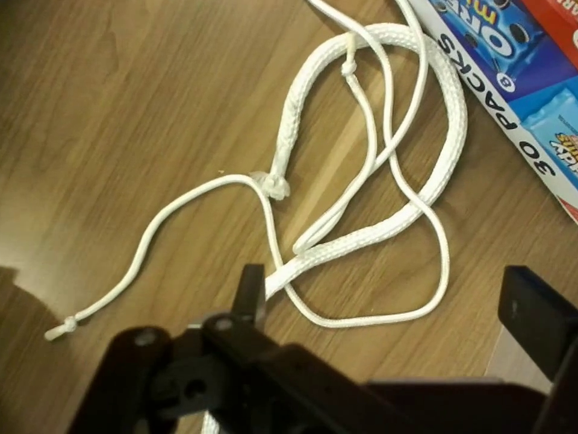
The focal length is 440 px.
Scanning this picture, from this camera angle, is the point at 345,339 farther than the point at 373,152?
Yes

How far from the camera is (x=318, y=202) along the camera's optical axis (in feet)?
1.124

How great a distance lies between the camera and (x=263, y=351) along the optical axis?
0.099m

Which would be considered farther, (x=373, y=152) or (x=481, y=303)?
(x=481, y=303)

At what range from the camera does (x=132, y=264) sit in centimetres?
34.0

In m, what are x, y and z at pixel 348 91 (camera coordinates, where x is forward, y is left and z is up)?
(0.336, -0.045, 0.096)

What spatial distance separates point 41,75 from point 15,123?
0.133 feet

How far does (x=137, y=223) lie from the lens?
343 mm

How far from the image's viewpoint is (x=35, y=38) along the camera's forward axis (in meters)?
0.330

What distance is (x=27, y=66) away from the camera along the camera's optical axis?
33.1 centimetres

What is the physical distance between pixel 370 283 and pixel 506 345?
125 millimetres

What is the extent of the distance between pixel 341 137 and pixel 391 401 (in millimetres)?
271

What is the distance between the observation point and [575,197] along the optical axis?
12.22 inches

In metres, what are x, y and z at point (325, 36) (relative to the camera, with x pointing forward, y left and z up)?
(0.332, -0.028, 0.136)

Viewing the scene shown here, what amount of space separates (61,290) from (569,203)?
393 mm

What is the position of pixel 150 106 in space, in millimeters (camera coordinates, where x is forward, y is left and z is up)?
(335, 104, 83)

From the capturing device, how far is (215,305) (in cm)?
34.9

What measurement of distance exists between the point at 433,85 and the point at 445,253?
12.9cm

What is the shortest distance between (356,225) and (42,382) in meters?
0.277

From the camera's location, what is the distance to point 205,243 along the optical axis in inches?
13.57
